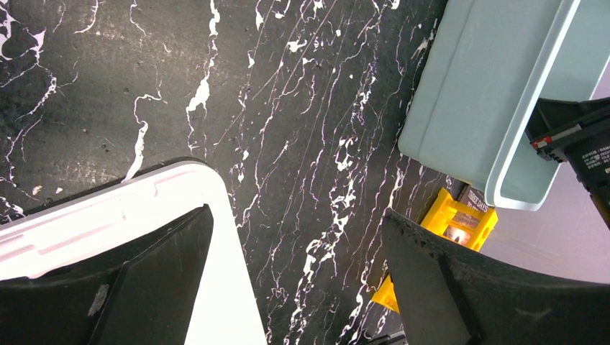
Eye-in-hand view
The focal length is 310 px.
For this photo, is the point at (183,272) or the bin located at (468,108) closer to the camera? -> That's the point at (183,272).
